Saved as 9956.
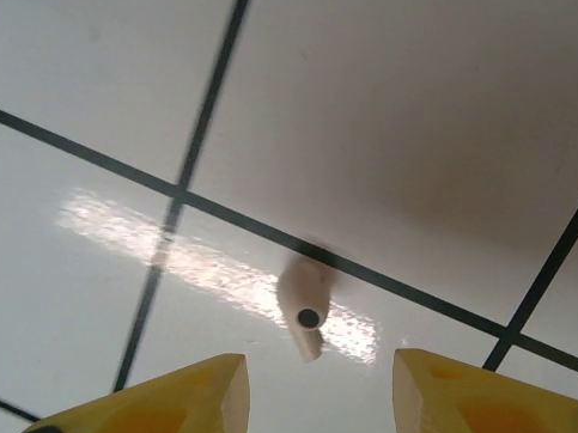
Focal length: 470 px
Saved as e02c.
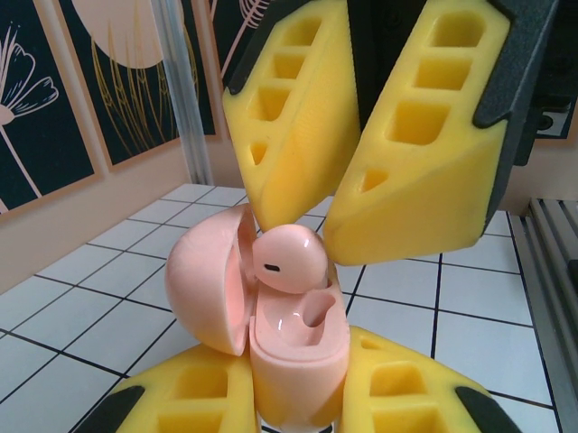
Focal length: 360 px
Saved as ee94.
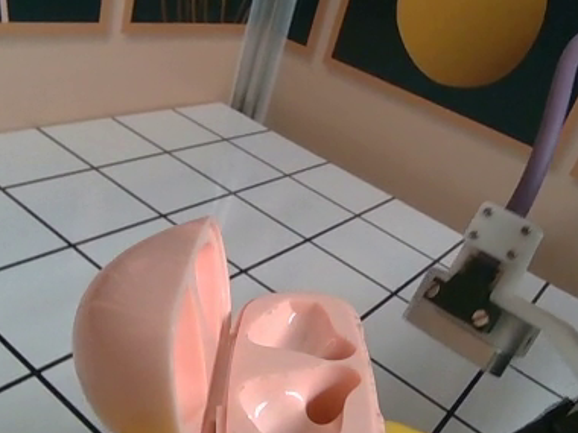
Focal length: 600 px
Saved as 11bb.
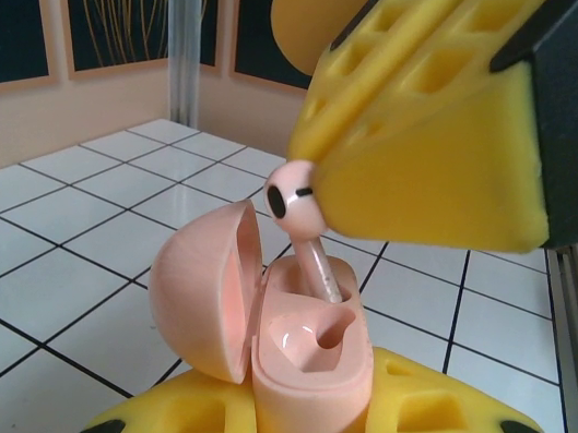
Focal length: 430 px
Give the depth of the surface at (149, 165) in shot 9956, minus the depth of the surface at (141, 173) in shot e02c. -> -628 millimeters
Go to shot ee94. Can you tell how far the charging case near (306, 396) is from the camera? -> 80 millimeters
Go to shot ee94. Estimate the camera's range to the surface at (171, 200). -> 587 millimeters
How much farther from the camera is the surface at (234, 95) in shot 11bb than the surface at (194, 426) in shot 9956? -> 760 millimeters
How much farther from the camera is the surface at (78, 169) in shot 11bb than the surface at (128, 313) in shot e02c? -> 144 millimeters
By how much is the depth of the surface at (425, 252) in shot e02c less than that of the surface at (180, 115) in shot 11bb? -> 785 millimeters
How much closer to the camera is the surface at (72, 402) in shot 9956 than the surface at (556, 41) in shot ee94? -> 500 millimeters
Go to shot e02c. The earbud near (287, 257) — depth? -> 74 millimeters
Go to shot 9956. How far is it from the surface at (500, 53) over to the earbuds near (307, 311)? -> 78 millimeters
